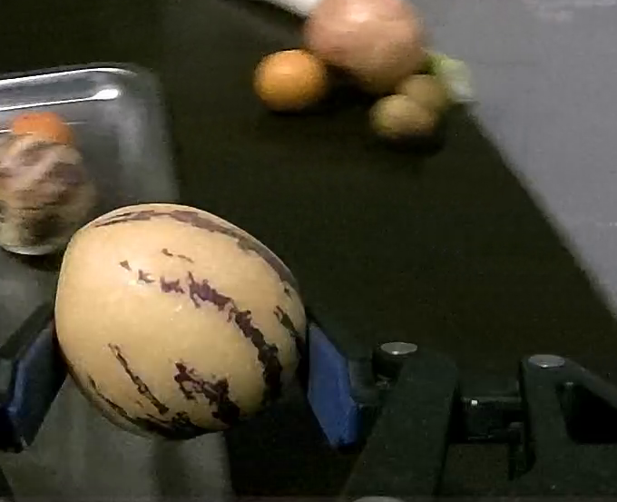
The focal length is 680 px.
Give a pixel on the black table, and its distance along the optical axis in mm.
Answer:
(402,240), 289 mm

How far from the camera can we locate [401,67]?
0.34 meters

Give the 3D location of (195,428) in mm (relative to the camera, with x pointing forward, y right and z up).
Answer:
(124, -20, -34)

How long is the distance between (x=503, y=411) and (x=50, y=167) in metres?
0.20

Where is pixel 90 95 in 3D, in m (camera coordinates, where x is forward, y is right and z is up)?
(0.357, -0.121, 0.086)

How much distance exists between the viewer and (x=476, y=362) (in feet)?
0.80

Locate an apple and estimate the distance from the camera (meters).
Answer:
(366,35), 0.331 meters

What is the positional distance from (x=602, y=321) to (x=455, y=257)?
0.227 feet

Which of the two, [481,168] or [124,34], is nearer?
[481,168]

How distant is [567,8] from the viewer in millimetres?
270

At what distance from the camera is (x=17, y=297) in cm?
24.8

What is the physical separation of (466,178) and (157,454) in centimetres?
19.9

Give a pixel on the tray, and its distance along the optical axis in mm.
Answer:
[139, 113], 323 mm

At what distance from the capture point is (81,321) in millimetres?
120

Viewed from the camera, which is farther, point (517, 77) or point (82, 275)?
point (517, 77)

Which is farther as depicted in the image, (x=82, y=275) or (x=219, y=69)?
(x=219, y=69)

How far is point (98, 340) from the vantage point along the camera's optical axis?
0.12 metres

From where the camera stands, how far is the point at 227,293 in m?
0.12

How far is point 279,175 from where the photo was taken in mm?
320

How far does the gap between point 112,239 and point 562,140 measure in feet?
0.77
